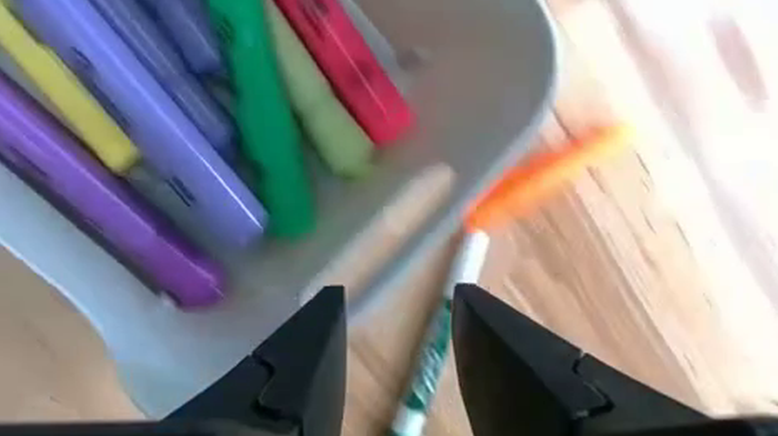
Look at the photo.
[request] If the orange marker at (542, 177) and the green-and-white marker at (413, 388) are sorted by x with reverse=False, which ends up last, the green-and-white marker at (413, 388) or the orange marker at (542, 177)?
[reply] the orange marker
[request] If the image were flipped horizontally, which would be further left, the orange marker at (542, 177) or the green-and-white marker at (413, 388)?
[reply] the orange marker
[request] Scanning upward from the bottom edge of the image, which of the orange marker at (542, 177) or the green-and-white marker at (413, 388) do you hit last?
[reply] the orange marker
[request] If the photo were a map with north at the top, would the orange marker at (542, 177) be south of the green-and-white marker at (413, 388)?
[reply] no
